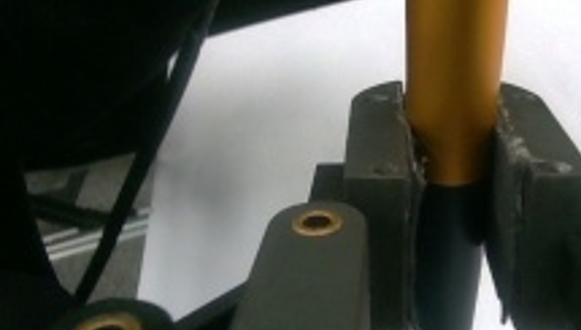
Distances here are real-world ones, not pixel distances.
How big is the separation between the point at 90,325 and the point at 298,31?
435 millimetres

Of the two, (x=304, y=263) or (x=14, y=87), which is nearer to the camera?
(x=304, y=263)

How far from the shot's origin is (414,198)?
0.08 meters

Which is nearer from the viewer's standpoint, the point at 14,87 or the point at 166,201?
the point at 14,87

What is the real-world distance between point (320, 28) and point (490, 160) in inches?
15.68

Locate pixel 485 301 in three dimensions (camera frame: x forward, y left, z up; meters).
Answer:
(0.243, -0.083, -0.059)

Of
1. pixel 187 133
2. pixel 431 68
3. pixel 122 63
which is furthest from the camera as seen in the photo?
pixel 187 133

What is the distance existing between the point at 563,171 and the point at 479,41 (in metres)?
0.02

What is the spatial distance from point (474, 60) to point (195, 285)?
24.0 cm

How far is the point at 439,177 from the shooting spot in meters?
0.09

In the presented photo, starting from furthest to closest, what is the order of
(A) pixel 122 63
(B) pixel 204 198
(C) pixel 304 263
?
(B) pixel 204 198
(A) pixel 122 63
(C) pixel 304 263

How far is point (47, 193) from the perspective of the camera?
5.058ft

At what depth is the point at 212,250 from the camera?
0.32 m

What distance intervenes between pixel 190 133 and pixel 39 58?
12.2 cm

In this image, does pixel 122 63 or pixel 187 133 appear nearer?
pixel 122 63

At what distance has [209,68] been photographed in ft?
1.54

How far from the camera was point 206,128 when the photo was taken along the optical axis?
0.41 m

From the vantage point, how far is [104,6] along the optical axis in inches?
10.72

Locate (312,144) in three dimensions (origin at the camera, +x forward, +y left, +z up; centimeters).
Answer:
(36.2, -1.4, 1.2)

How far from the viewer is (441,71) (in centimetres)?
8.6

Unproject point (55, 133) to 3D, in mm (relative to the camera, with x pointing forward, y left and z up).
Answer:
(349, 125, 17)

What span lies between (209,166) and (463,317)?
0.28 m

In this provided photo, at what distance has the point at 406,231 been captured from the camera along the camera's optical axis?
3.13 inches
